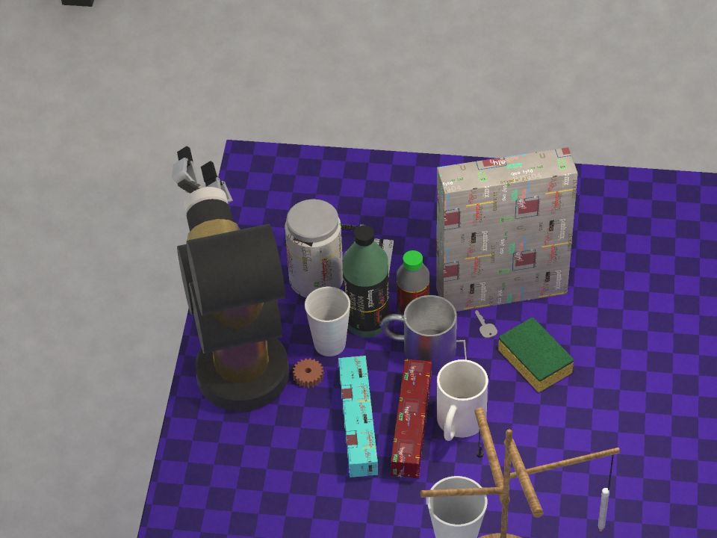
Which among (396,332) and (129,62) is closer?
(396,332)

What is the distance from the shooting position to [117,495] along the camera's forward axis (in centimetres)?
380.6

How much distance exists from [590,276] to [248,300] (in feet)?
2.193

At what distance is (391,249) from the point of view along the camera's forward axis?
3.160 metres

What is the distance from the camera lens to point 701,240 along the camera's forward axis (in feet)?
10.354

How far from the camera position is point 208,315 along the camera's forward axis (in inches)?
111.16

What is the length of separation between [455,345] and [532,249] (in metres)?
0.188

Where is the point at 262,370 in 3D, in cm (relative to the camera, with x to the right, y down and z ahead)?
(-14.5, 15.3, 295.6)

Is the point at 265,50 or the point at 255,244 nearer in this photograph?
the point at 255,244

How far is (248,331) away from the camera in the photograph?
284.4 centimetres

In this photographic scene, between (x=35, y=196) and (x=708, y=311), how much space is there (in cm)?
179.8

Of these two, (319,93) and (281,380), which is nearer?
(281,380)

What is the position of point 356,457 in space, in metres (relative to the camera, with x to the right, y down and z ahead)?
(-0.003, 0.275, 2.858)

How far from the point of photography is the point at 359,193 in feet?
10.639

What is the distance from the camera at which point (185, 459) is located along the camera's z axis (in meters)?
2.906

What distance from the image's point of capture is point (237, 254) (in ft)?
8.774

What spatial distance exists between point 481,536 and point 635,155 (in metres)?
1.732
